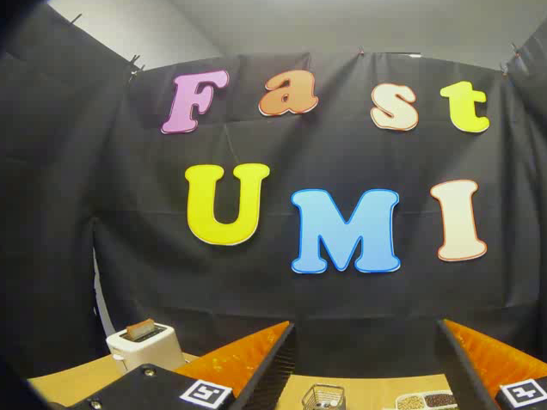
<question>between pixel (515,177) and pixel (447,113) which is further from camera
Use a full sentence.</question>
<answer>Comparing pixel (447,113) and pixel (515,177), the more distant object is pixel (447,113).</answer>
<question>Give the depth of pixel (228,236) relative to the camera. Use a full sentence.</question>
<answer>From the viewpoint of this photo, pixel (228,236) is 91.0 cm away.</answer>
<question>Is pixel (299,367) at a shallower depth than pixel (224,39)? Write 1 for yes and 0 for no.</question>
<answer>1</answer>
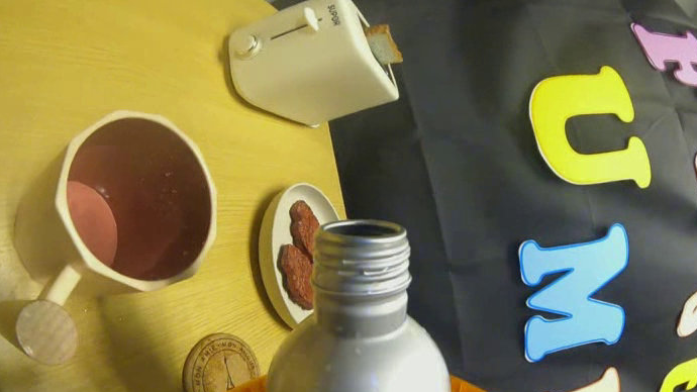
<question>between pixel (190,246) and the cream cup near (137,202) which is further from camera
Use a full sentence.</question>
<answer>Comparing the cream cup near (137,202) and pixel (190,246), the more distant object is the cream cup near (137,202).</answer>
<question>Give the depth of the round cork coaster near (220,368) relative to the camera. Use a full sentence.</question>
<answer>From the viewpoint of this photo, the round cork coaster near (220,368) is 23.4 cm away.</answer>
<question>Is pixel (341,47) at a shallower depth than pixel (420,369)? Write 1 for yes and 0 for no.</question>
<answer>0</answer>
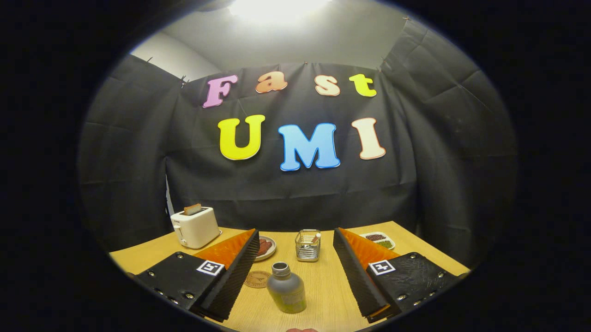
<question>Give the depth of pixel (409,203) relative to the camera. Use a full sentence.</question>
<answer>From the viewpoint of this photo, pixel (409,203) is 65.3 cm away.</answer>
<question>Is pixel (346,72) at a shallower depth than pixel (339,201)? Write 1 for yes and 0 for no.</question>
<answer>0</answer>
